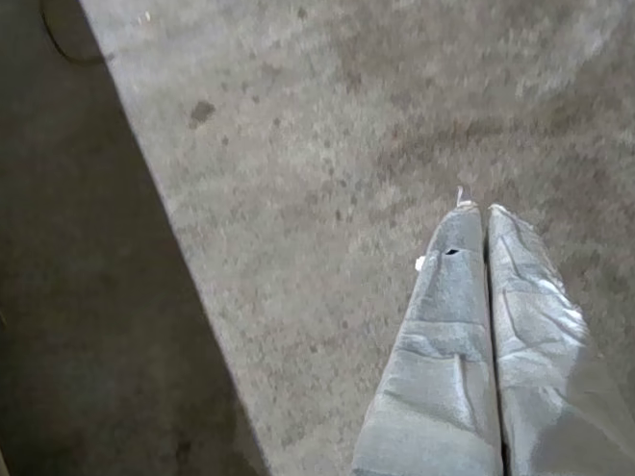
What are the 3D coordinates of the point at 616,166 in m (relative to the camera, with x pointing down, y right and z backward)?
(-0.069, 0.286, -0.561)

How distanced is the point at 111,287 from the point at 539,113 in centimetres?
44.8

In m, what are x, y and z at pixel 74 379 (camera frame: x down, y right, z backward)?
(0.137, -0.229, -0.640)

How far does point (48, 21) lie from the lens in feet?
2.240

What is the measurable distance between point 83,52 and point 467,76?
0.384 m

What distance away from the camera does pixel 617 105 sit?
566mm

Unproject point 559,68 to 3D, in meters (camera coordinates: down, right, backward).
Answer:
(-0.166, 0.235, -0.580)

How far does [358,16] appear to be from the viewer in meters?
0.623

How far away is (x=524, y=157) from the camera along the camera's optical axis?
1.898ft

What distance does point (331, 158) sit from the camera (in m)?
0.614

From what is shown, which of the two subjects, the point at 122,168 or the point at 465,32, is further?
the point at 122,168

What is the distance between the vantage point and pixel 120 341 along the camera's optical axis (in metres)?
0.636

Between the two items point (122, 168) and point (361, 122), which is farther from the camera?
point (122, 168)

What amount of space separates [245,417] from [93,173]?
282mm

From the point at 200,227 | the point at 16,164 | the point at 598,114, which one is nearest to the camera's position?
the point at 598,114

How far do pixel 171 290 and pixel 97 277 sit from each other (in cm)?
7.5

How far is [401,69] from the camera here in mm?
609

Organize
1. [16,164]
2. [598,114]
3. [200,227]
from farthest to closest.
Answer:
[16,164] → [200,227] → [598,114]

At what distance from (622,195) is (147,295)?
1.533ft

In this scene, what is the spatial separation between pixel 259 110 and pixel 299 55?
67 millimetres

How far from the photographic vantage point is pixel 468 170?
0.588 meters

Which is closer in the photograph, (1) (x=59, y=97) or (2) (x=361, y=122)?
(2) (x=361, y=122)

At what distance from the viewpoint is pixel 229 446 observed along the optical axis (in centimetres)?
60.6
